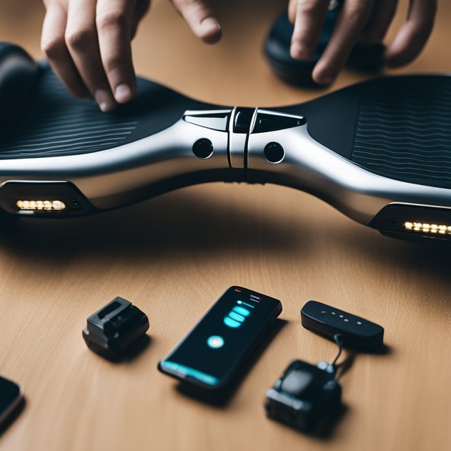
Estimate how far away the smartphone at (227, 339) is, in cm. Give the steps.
Edges: (266, 295), (184, 383)
True size across the line of sight ≈ 8.0 cm
Apparent size = sqrt((266 - 184)^2 + (383 - 295)^2) = 120 px
Focal length ≈ 680 px
Depth = focal length * true size / apparent size = 680 * 8.0 / 120 = 45.3 cm
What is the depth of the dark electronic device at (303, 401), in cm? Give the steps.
Edges: (267, 391), (337, 416)
True size across the line of sight ≈ 4.5 cm
Apparent size = sqrt((337 - 267)^2 + (416 - 391)^2) = 74 px
Depth = focal length * true size / apparent size = 680 * 4.5 / 74 = 41.4 cm
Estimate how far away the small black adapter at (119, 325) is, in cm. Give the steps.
Edges: (134, 305), (93, 352)
True size across the line of sight ≈ 4.2 cm
Apparent size = sqrt((134 - 93)^2 + (352 - 305)^2) = 62 px
Depth = focal length * true size / apparent size = 680 * 4.2 / 62 = 46.1 cm
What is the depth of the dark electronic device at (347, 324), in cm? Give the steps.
Edges: (300, 312), (383, 344)
True size across the line of sight ≈ 6.1 cm
Apparent size = sqrt((383 - 300)^2 + (344 - 312)^2) = 89 px
Depth = focal length * true size / apparent size = 680 * 6.1 / 89 = 46.6 cm
